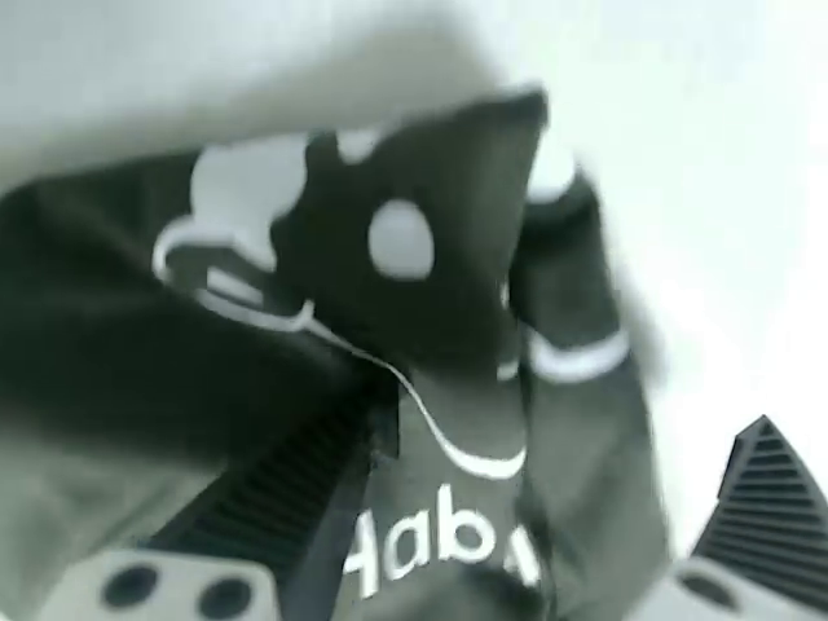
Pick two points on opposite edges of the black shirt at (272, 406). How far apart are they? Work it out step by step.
Real span ≈ 11.0 cm
Endpoints: (68, 441), (628, 347)
Span in pixels = √((628 - 68)² + (441 - 347)²) = 568 px
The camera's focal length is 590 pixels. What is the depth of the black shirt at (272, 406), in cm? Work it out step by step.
Depth = focal length · real span / span in pixels = 590 · 11.0 / 568 = 11.4 cm
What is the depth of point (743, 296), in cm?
12.2
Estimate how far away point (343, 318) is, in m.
0.111
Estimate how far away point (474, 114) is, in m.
0.100
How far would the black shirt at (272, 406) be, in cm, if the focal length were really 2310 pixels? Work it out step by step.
Depth = focal length · real span / span in pixels = 2310 · 11.0 / 568 = 44.7 cm
